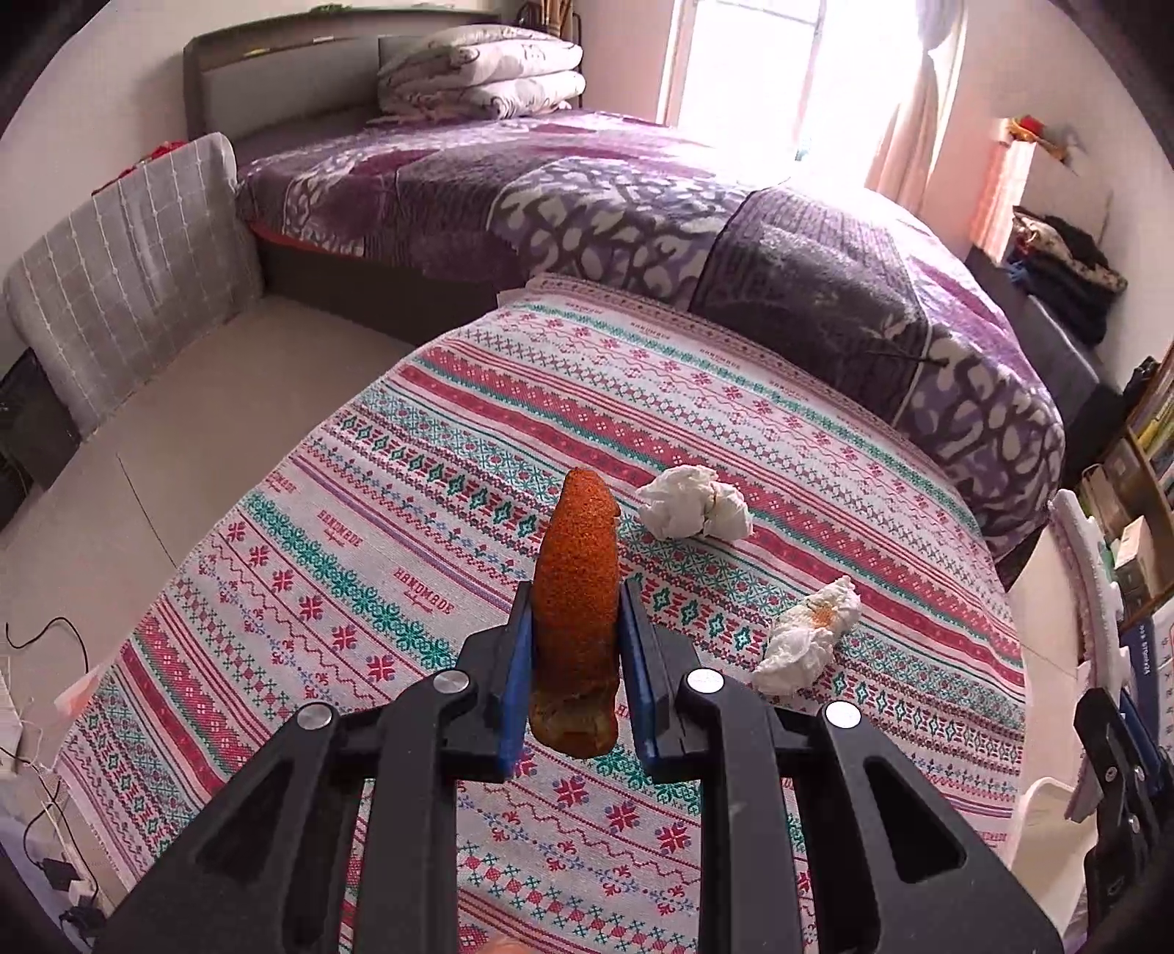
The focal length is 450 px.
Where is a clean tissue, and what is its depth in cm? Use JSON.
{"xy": [694, 503], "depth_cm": 24.9}
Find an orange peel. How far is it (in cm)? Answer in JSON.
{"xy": [577, 588], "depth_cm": 10.3}
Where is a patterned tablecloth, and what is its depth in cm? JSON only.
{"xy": [353, 573], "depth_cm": 23.3}
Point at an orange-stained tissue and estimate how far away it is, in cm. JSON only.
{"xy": [808, 635], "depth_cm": 20.5}
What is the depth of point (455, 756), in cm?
6.3
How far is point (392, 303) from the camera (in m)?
0.707
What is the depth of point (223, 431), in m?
0.634
